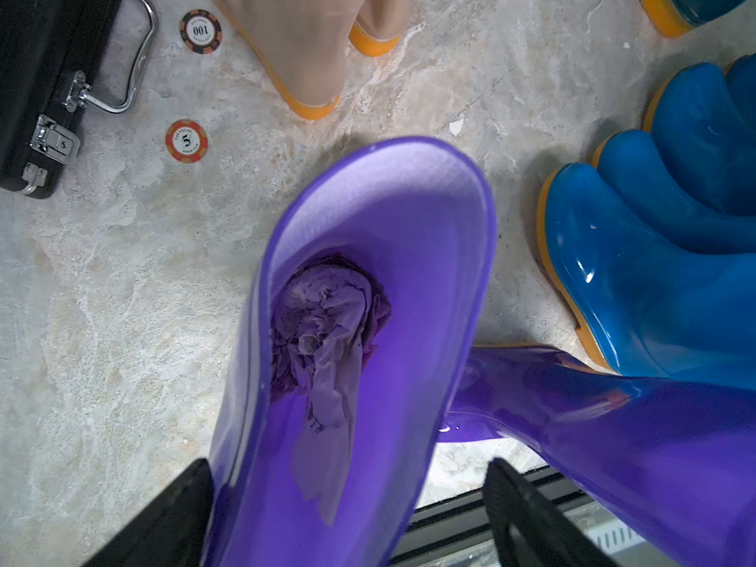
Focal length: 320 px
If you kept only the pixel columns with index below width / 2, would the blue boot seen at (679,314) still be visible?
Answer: no
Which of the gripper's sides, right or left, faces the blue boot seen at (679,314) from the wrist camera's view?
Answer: right
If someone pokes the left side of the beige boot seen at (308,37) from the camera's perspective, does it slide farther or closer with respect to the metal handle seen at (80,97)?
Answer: farther
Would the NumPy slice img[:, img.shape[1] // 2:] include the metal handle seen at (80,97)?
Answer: no
